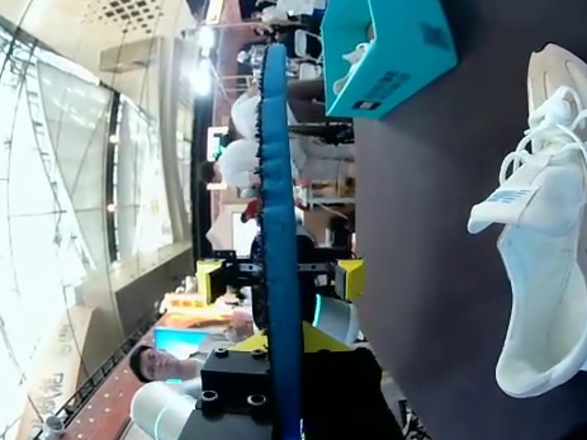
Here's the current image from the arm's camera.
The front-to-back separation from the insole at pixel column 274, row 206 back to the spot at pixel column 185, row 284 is 6.91 m.
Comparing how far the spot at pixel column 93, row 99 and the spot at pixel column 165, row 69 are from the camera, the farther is the spot at pixel column 165, row 69.
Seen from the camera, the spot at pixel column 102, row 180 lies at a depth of 4.77 m.
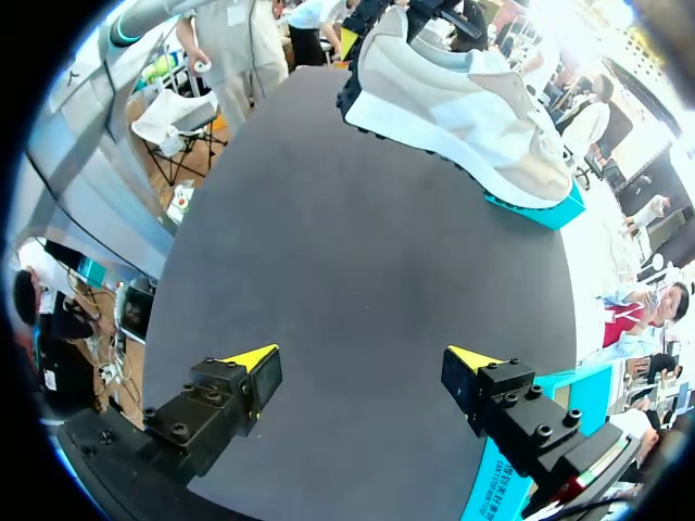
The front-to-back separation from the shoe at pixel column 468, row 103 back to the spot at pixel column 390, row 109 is 0.03 m.
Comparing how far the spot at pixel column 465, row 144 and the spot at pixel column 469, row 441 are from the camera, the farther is the spot at pixel column 469, row 441.
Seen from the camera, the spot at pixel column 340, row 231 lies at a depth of 0.39 m.
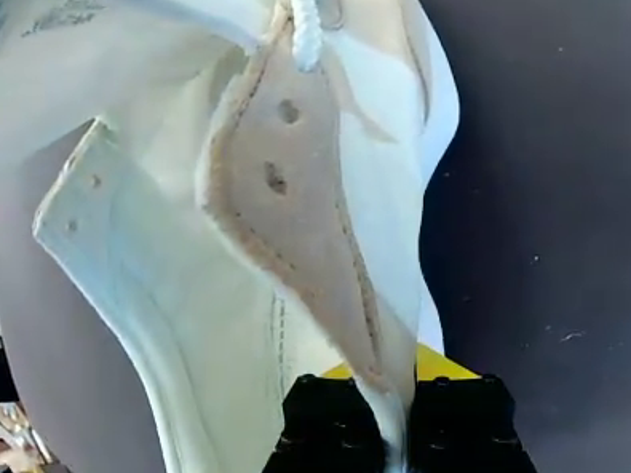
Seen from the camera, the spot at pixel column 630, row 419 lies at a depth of 0.11 m.
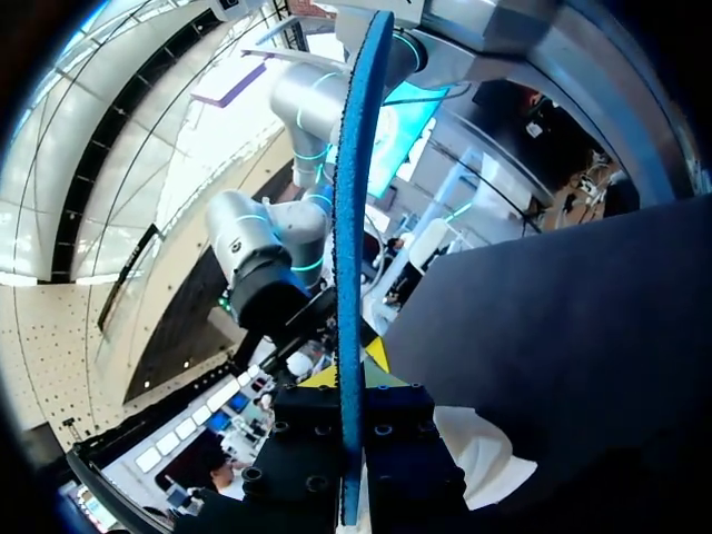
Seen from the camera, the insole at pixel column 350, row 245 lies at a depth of 0.06 m.
